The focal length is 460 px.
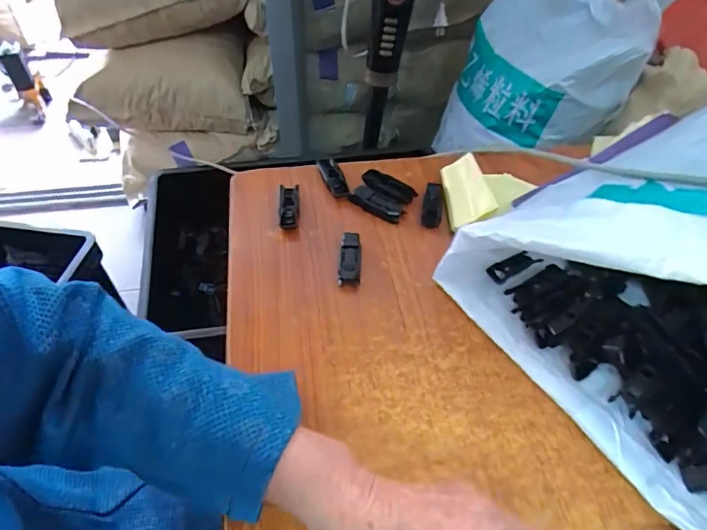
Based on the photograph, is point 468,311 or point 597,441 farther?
point 468,311

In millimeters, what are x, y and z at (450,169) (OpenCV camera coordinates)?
(110, -108, 521)

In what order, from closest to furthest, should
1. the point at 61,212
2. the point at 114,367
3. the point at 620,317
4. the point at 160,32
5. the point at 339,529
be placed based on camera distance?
the point at 339,529
the point at 114,367
the point at 620,317
the point at 160,32
the point at 61,212

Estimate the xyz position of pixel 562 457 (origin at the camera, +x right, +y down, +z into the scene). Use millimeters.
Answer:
(155, 143, 345)

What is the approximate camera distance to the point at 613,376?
38.1 centimetres

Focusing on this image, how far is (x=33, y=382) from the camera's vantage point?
25.7cm

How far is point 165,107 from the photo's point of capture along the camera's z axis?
1.14m

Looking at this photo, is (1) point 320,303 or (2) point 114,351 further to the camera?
(1) point 320,303

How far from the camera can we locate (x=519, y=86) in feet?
2.48

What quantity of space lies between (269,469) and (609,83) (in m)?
0.74

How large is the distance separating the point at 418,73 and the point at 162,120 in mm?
689

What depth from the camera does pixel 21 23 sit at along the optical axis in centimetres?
187.6

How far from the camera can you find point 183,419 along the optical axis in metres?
0.27

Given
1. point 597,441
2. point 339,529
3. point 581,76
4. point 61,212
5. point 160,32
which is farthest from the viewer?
point 61,212

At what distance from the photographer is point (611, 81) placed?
70.4cm

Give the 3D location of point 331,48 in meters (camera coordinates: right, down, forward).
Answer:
(-0.052, -0.522, 1.102)

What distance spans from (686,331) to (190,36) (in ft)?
3.91

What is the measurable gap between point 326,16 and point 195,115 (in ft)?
1.35

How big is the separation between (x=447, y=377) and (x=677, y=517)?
0.17 metres

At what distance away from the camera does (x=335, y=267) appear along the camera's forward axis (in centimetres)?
44.8

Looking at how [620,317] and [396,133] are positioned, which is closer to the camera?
[620,317]

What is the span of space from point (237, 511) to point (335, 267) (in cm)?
22.9

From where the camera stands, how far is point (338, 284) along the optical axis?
436mm
